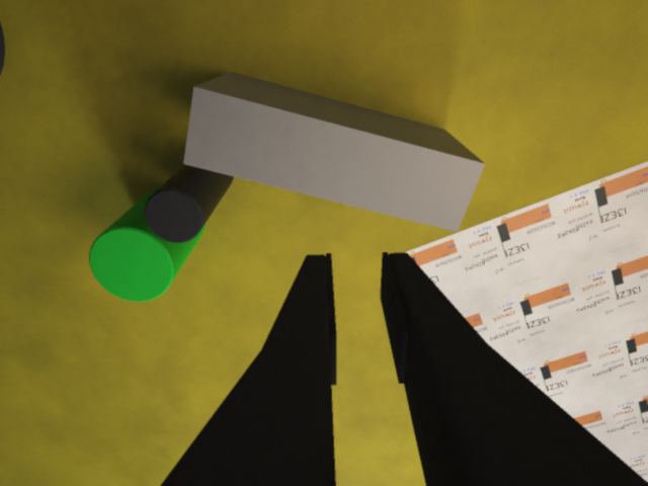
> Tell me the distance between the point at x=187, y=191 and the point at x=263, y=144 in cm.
About 5 centimeters
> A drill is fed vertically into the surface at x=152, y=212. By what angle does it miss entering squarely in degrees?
About 0°
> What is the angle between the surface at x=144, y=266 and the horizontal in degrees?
About 0°
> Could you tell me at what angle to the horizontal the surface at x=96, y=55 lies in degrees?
About 0°
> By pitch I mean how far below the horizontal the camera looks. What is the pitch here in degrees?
About 66°
